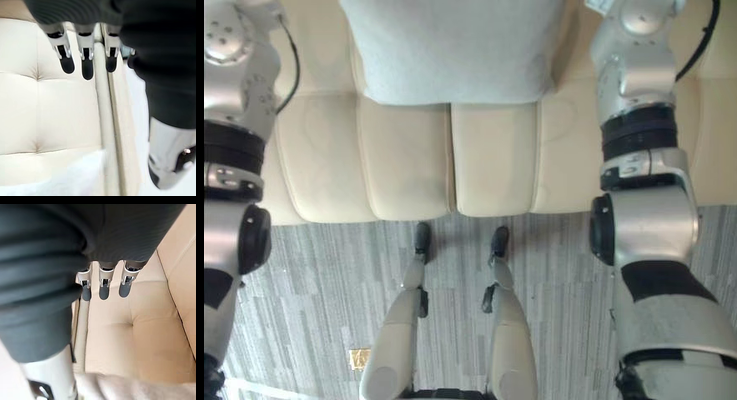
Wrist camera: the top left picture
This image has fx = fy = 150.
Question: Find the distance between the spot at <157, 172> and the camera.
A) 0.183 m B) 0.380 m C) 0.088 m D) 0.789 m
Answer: C

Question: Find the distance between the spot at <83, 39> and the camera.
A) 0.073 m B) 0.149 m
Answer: B

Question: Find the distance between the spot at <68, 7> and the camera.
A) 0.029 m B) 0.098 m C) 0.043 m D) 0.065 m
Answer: D

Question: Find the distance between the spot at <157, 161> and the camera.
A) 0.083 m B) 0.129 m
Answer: A

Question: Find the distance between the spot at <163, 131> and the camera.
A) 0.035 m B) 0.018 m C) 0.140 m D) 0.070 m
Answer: D

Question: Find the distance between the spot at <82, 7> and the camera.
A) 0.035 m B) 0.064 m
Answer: B

